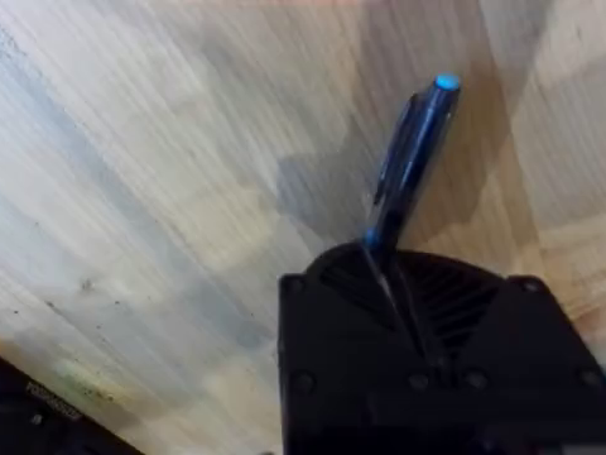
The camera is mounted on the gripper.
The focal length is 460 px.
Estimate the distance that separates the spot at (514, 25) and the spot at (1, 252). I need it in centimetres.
roughly 22.8 cm
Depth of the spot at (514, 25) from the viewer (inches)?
roughly 6.2 in
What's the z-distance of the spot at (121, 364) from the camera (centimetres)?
roughly 25.2 cm
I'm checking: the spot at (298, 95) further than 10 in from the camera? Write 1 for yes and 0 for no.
0
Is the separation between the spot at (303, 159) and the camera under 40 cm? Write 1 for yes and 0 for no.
1
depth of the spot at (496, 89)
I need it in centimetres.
roughly 16.8 cm
